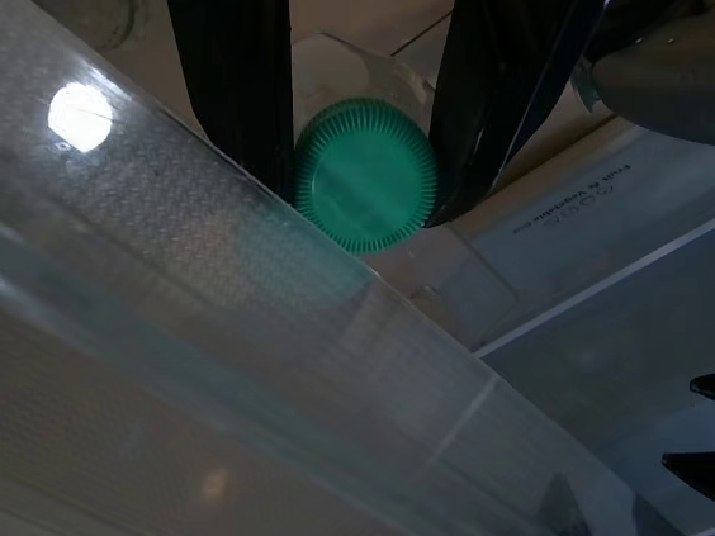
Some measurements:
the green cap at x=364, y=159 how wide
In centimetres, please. I'd put it at 2.4 centimetres.
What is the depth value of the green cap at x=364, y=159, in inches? Approximately 3.3 inches.
